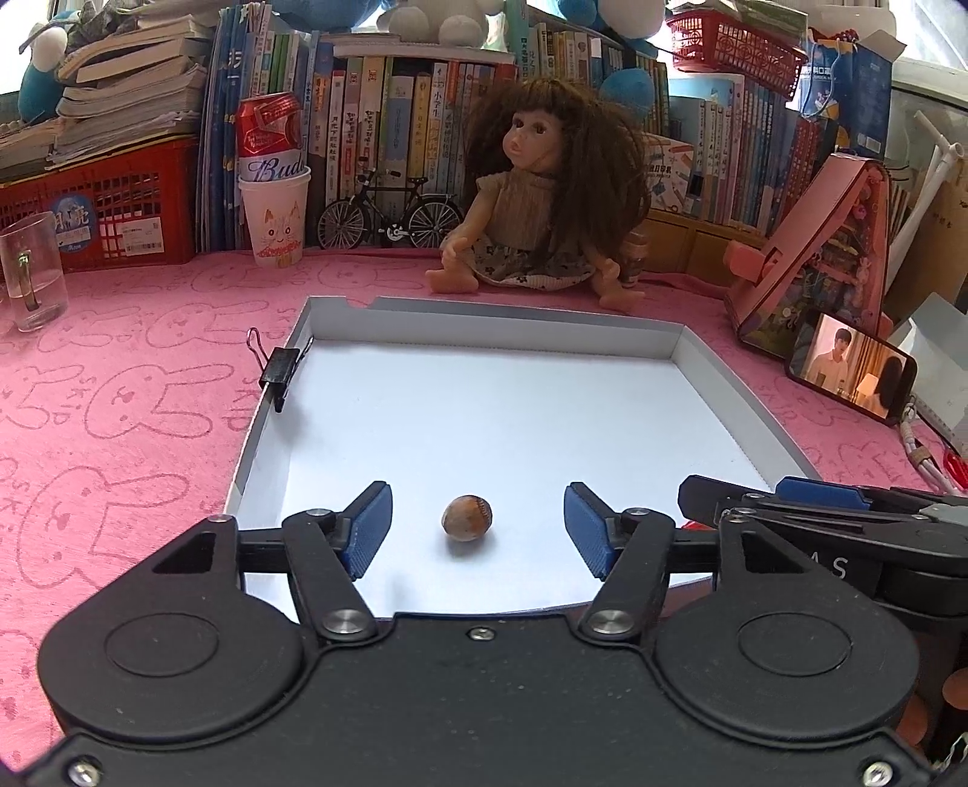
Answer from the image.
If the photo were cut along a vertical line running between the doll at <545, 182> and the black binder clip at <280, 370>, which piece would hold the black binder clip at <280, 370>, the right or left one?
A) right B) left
B) left

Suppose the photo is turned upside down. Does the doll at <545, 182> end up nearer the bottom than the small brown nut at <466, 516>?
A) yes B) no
A) yes

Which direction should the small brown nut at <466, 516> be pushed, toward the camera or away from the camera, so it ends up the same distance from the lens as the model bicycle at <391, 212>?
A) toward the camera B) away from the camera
B) away from the camera

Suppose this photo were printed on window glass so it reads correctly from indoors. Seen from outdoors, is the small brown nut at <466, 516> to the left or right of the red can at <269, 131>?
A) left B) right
A) left

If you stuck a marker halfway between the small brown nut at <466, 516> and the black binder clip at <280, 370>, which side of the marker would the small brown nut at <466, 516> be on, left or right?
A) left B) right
B) right

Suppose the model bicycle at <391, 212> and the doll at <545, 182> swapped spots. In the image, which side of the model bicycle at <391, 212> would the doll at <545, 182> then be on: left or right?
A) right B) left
B) left

